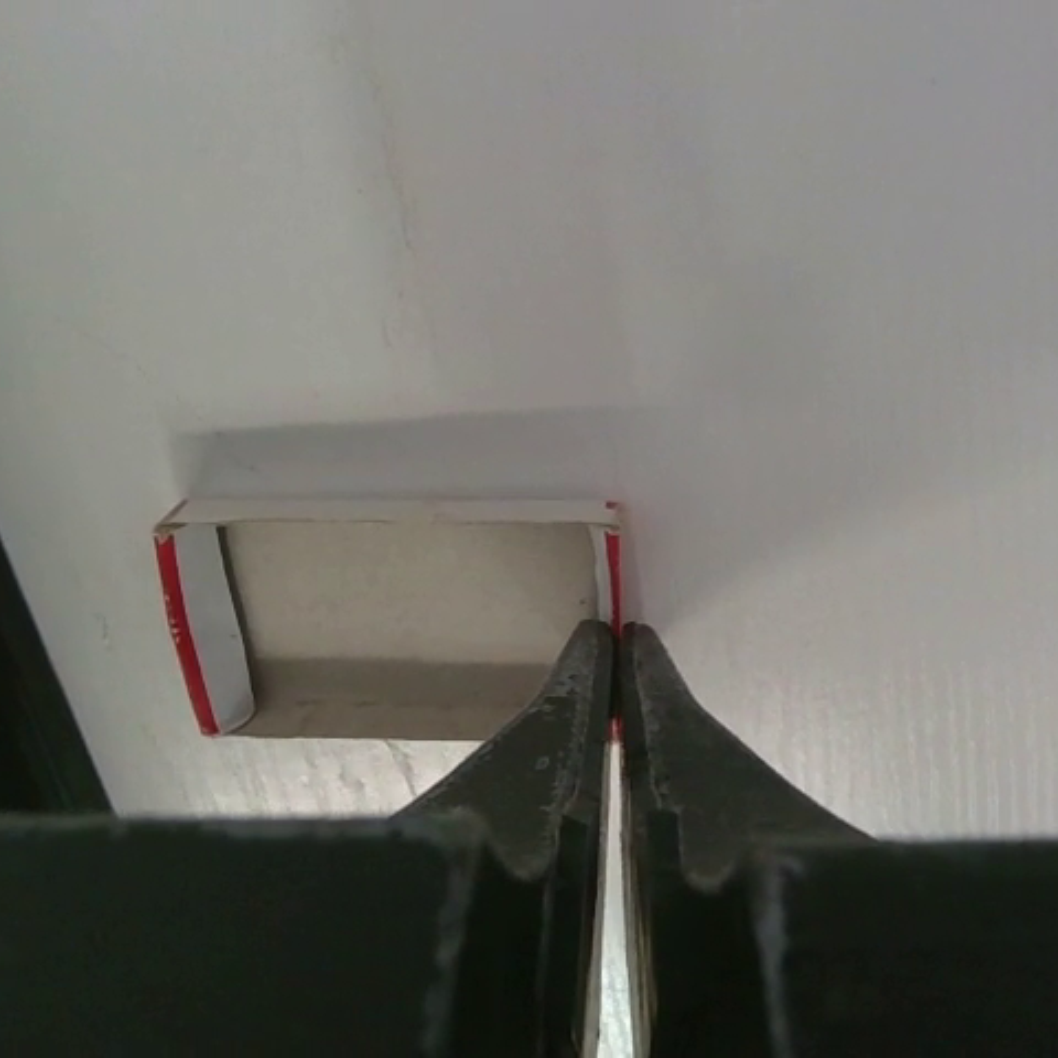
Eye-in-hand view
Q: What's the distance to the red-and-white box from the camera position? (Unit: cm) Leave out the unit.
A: 15.1
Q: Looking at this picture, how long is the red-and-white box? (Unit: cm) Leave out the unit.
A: 6.9
